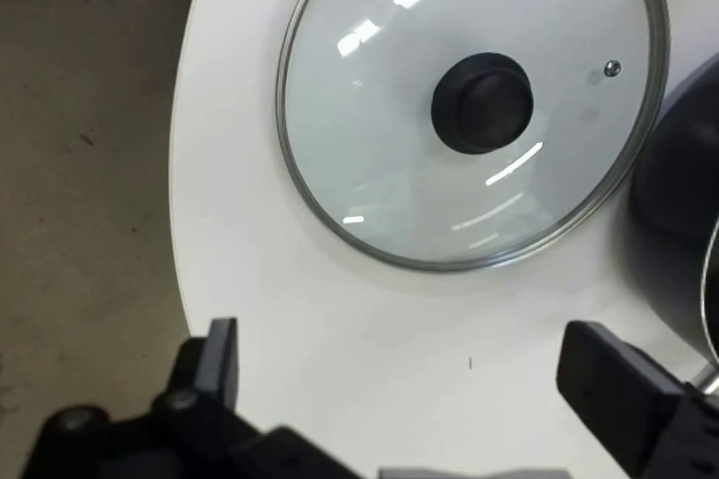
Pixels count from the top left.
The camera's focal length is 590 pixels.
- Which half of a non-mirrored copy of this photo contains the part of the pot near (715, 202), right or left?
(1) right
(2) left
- 1
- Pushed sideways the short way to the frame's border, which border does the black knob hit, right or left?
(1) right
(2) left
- 1
